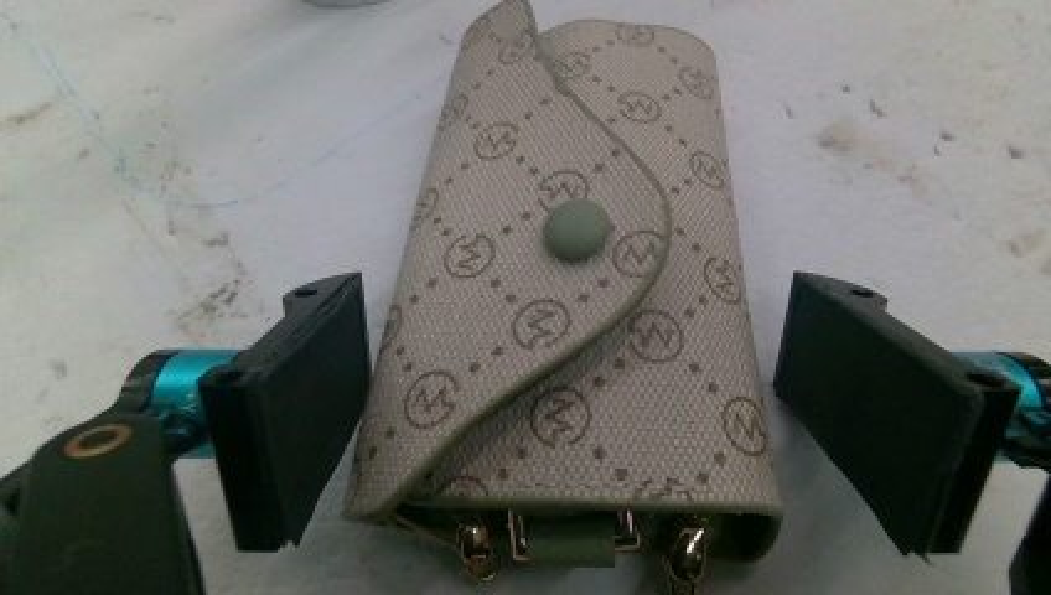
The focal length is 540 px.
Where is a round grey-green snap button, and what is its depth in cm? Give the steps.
Pixel: (576, 231)
Endpoints: (563, 258), (590, 202)
Size in pixels = √((590 − 563)² + (258 − 202)²) = 62 px
Real size ≈ 1.0 cm
Distance = focal length × real size / size in pixels = 540 × 1.0 / 62 = 8.7 cm
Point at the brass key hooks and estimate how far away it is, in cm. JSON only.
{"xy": [474, 549], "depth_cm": 8.1}
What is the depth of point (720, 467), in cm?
7.4
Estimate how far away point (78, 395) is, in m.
0.113
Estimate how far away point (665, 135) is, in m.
0.104
